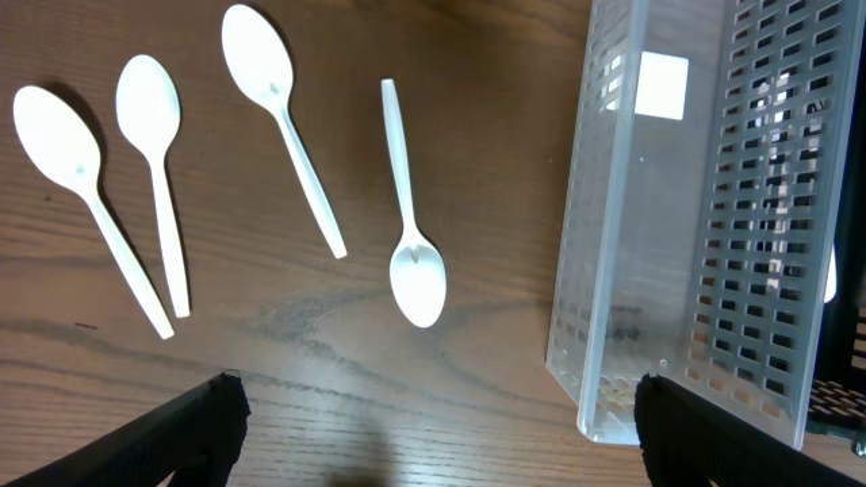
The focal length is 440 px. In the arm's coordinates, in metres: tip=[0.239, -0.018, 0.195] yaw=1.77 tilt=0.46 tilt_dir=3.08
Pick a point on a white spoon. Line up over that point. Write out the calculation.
White spoon: at (420, 282)
Where the gripper would land: (395, 290)
Gap right in the image ~ 0.016 m
Gap up in the image ~ 0.006 m
Image right, in the arm's axes = (cos(yaw), sin(yaw)) = (cos(1.77), sin(1.77)) = (-0.198, 0.980)
Image up, in the arm's axes = (-sin(yaw), cos(yaw)) = (-0.980, -0.198)
Move = gap right * image right + gap up * image up = 0.016 * (-0.198, 0.980) + 0.006 * (-0.980, -0.198) = (-0.009, 0.014) m
Target = tip + move = (0.239, -0.018) + (-0.009, 0.014) = (0.230, -0.004) m
Length of the move = sqrt((-0.009)**2 + 0.014**2) = 0.017 m
Lined up before moving (within 0.02 m)? 0.017 < 0.02, so yes
